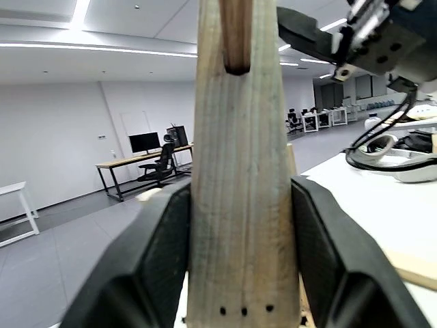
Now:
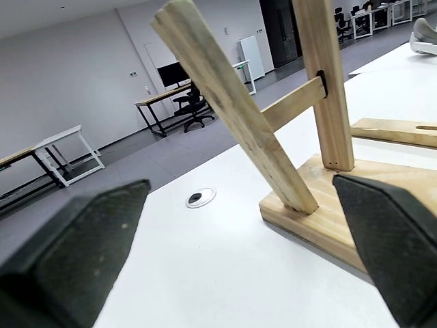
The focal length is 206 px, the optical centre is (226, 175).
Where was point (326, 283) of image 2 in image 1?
out of view
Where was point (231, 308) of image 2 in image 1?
out of view
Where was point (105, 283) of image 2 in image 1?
on the gripper
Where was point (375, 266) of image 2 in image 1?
on the gripper
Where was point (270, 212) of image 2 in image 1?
out of view
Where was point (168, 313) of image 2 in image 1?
out of view
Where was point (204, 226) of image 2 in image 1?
out of view
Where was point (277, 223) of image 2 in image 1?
out of view
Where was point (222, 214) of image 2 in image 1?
out of view
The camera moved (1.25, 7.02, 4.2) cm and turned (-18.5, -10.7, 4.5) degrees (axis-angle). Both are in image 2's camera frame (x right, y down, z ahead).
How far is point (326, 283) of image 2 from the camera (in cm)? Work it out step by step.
Same point in image 1: out of view, so can't triangulate
Depth ≈ 19.9 cm
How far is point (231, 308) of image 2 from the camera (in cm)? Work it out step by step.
Same point in image 1: out of view, so can't triangulate
Depth ≈ 20.7 cm
